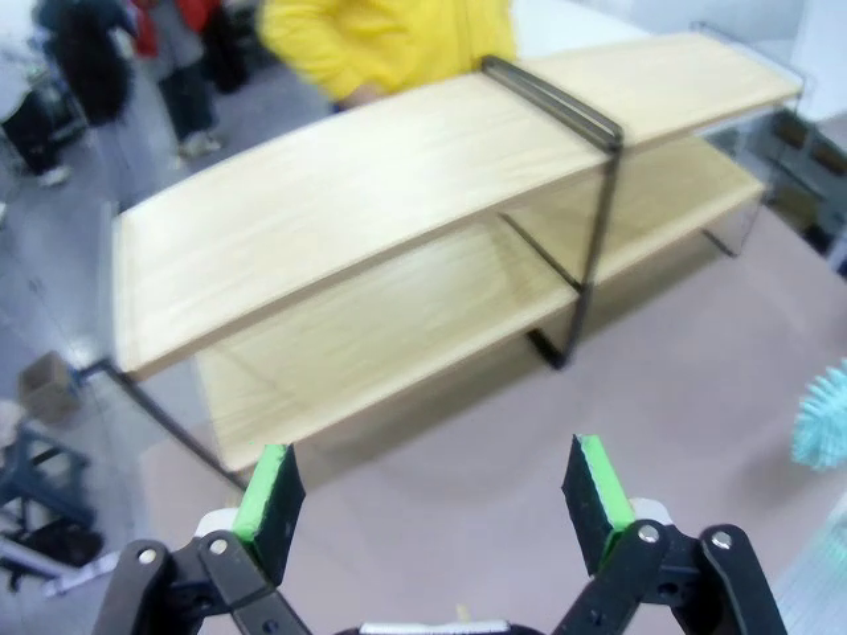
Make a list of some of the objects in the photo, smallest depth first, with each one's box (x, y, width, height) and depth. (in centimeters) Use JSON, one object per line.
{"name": "blue plastic stool", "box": [0, 422, 95, 110], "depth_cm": 111.4}
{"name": "cardboard box", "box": [17, 352, 64, 71], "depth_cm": 155.8}

